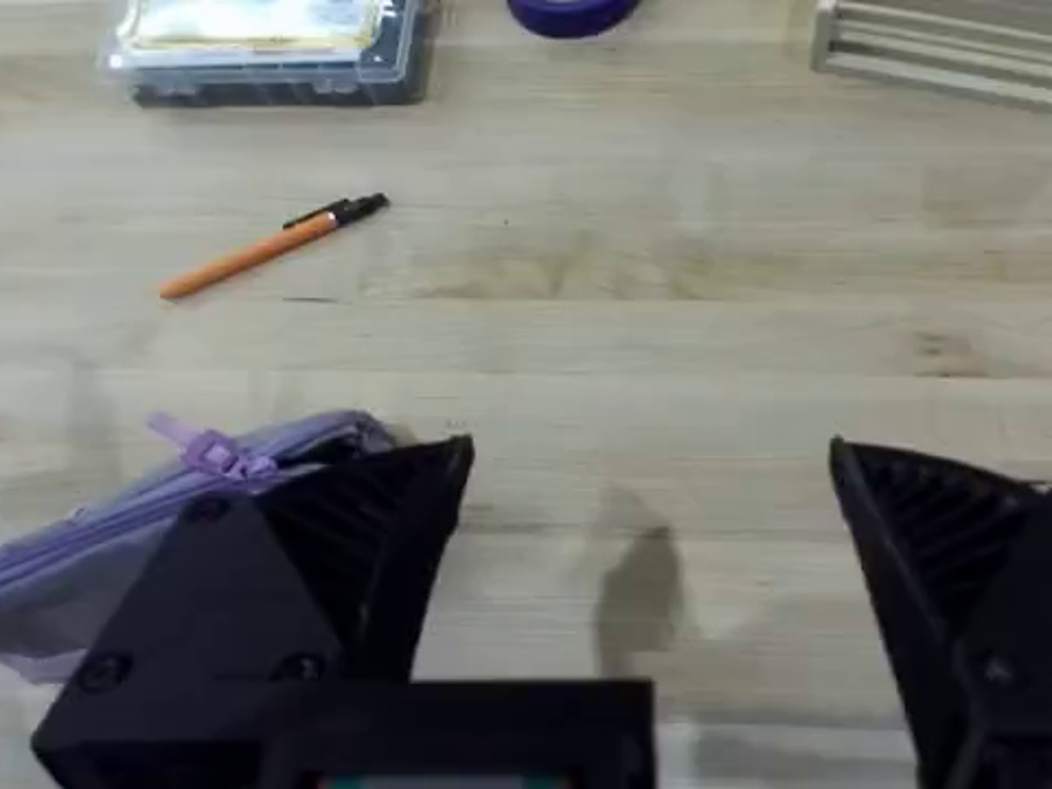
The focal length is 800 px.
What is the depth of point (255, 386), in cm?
46.8
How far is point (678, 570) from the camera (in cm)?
42.1
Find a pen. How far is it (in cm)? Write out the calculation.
Position in the image: (318, 222)
Opposite edges: (161, 293), (382, 195)
Span in the image = √((382 − 161)² + (293 − 195)²) = 242 px
Actual span ≈ 14.4 cm
Distance from the camera = focal length × actual span ÷ span in the image = 800 × 14.4 ÷ 242 = 47.6 cm
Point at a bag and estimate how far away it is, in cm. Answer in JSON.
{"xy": [27, 601], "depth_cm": 35.3}
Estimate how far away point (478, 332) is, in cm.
47.0
